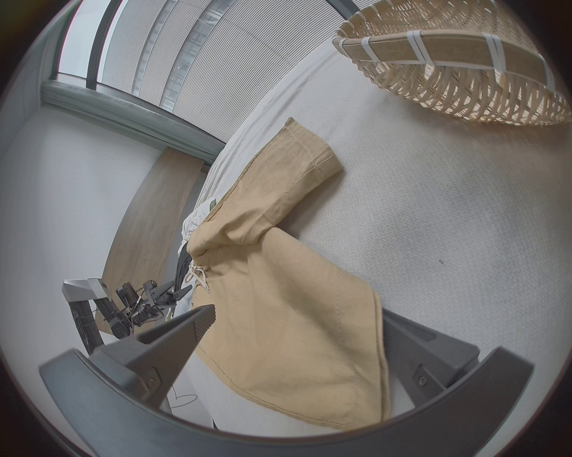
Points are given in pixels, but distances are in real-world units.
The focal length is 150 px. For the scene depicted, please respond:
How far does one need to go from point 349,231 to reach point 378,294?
1.99 inches

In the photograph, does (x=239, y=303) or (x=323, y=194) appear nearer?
(x=323, y=194)

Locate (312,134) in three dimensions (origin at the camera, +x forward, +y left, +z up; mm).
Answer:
(184, -36, 127)

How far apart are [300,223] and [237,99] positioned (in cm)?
125.1

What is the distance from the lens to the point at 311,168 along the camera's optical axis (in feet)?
0.43

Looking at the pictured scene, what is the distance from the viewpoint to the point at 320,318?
90 millimetres

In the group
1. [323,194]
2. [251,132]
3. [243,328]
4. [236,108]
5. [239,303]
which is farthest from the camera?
[236,108]

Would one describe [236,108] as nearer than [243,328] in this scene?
No

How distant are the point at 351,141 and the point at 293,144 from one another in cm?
11.5

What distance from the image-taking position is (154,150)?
3.471 feet

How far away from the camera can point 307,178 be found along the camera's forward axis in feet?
0.44

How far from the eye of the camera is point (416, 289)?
6.5 cm

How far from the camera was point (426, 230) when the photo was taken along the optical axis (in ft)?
0.23

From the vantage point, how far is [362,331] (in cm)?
6.6

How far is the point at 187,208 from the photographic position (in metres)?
1.10

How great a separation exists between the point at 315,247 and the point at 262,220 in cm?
6.1

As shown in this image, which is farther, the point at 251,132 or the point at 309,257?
the point at 251,132

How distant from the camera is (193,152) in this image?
3.806 ft

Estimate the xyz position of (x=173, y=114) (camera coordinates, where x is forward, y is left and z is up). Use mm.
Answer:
(930, 940, 966)

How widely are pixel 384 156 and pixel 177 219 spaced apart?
124.0 cm

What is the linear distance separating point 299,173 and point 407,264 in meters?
0.11

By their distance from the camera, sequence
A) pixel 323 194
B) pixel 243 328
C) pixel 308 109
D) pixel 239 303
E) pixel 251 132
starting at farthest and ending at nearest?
pixel 251 132 → pixel 308 109 → pixel 239 303 → pixel 243 328 → pixel 323 194

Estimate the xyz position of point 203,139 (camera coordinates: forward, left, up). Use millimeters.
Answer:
(1084, 689, 752)
